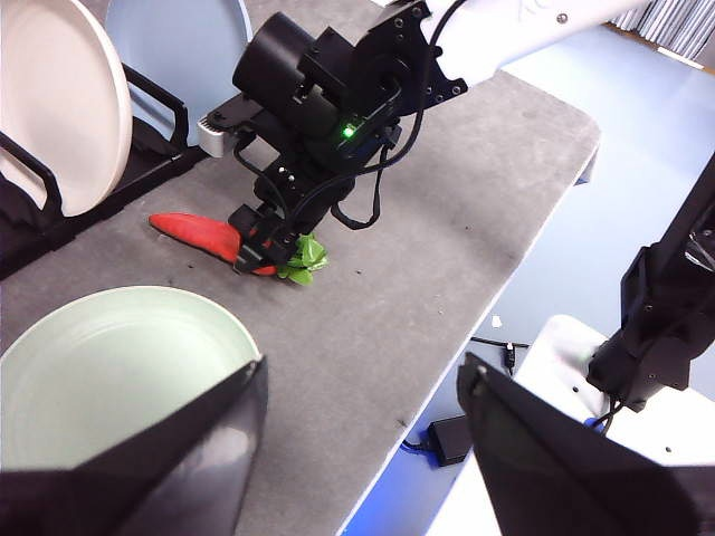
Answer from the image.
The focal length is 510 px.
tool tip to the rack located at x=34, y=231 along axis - 32.8cm
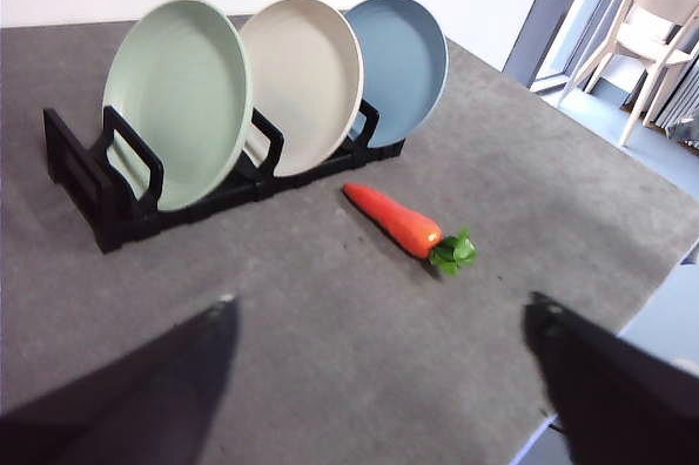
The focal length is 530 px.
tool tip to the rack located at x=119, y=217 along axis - 33.1cm
